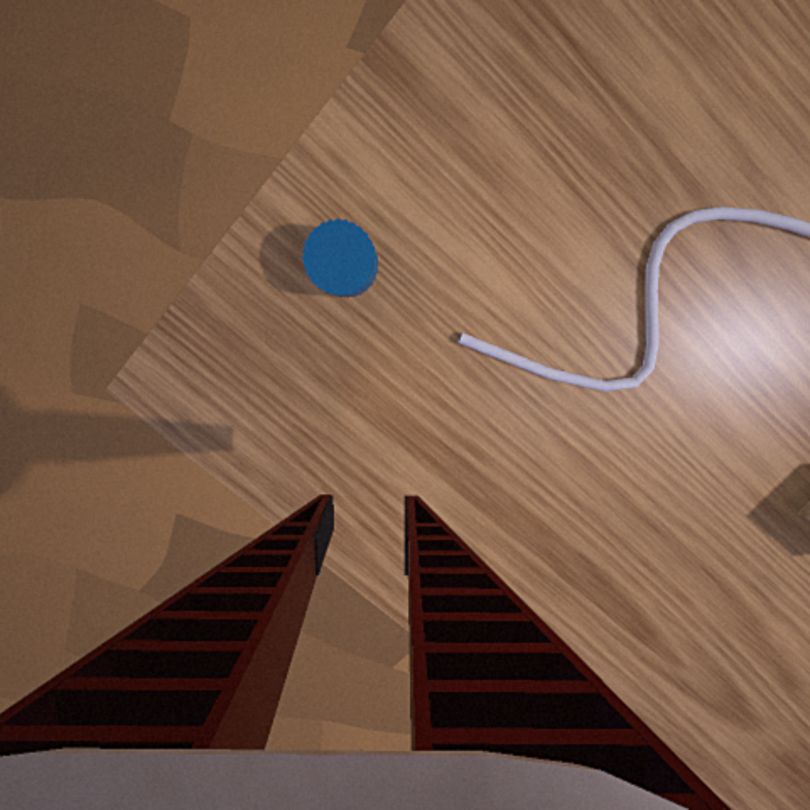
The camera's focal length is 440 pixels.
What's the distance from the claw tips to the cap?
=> ~0.102m.
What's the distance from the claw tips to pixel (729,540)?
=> ~0.205m.
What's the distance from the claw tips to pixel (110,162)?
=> ~0.192m.
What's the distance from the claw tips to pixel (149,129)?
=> ~0.190m.
